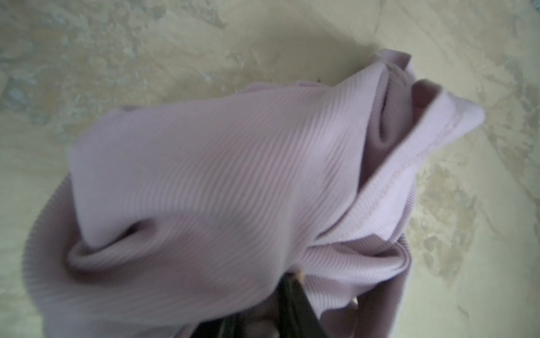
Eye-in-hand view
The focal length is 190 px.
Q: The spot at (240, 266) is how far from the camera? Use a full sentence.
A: Looking through the camera, the spot at (240, 266) is about 6.2 cm away.
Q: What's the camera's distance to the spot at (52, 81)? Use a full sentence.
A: Seen from the camera, the spot at (52, 81) lies at a depth of 9.9 cm.
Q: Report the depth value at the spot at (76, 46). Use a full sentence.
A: The spot at (76, 46) sits 10.3 cm from the camera.
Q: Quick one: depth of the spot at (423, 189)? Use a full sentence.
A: Looking through the camera, the spot at (423, 189) is about 16.1 cm away.
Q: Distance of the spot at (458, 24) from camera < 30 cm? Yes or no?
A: Yes
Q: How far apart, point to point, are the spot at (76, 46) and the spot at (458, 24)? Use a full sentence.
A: Going straight from the spot at (76, 46) to the spot at (458, 24) covers 30.4 cm.
